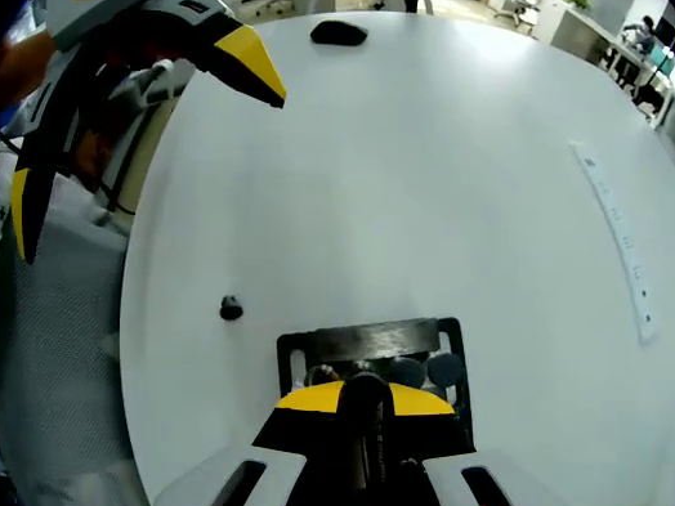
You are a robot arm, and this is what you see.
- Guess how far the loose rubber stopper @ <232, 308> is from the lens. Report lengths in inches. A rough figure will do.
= 8
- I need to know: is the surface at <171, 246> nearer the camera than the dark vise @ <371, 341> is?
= no
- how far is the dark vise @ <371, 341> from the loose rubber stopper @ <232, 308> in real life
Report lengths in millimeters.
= 109
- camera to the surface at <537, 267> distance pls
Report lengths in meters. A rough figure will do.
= 0.20
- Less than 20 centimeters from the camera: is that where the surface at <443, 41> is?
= no
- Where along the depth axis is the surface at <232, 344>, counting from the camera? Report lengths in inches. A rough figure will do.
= 8
